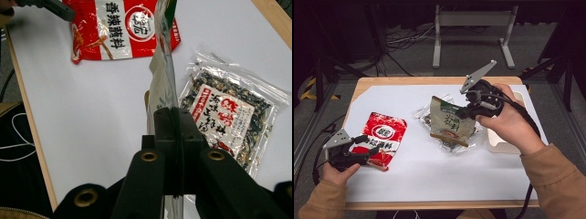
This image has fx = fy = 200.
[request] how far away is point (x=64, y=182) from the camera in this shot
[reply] approximately 31.0 centimeters
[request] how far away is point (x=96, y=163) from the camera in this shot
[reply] approximately 31.9 centimeters
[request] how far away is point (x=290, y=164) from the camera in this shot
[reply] approximately 31.6 centimeters
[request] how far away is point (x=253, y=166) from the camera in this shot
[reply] approximately 30.6 centimeters
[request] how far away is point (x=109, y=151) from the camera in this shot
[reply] approximately 32.6 centimeters
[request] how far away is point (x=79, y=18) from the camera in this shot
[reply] approximately 38.6 centimeters
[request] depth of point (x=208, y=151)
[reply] approximately 7.1 centimeters
